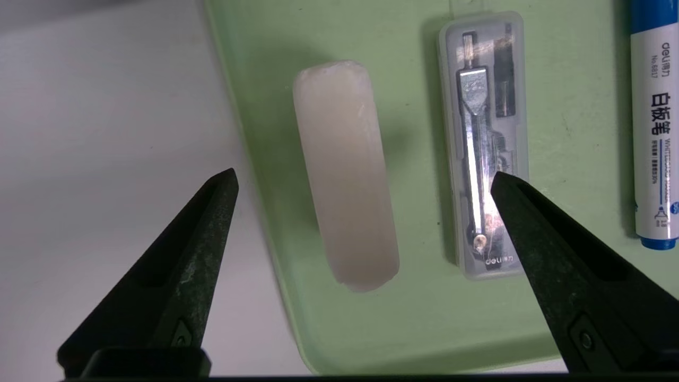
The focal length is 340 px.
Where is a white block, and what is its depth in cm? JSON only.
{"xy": [336, 110], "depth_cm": 11.1}
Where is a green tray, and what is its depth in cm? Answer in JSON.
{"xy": [439, 322], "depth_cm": 19.5}
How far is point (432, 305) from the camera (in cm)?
19.3
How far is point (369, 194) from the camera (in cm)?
11.8
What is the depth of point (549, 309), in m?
0.09
